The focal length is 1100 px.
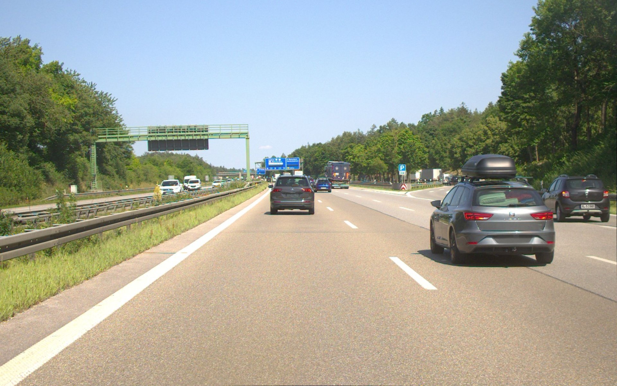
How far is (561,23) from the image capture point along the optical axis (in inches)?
3025

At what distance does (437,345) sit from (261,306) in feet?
10.8

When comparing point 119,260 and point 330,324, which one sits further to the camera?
point 119,260

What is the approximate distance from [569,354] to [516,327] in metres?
1.65

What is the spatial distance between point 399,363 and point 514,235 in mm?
8192

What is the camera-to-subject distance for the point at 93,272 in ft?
51.8

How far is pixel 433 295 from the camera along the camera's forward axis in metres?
13.9

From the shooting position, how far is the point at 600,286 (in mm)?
15035

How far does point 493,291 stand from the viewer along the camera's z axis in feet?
46.9

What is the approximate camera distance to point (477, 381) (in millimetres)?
8117

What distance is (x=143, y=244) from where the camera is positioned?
21.2 metres

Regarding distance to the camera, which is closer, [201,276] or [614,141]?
[201,276]

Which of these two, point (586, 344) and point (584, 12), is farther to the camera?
point (584, 12)

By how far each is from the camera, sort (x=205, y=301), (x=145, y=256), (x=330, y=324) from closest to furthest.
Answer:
(x=330, y=324), (x=205, y=301), (x=145, y=256)

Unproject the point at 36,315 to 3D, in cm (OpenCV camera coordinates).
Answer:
(-286, 133, 1166)

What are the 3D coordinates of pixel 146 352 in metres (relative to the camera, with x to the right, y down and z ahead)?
(-1.36, 1.38, 9.34)

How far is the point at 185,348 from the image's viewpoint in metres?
9.63

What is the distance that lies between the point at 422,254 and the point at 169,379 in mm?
13106

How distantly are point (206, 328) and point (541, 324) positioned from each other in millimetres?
3394

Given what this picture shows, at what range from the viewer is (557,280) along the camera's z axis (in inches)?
625

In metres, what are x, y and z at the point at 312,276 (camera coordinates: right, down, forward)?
(0.09, 1.30, 16.47)

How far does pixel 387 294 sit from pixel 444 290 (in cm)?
87

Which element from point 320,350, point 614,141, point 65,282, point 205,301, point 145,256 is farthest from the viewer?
point 614,141
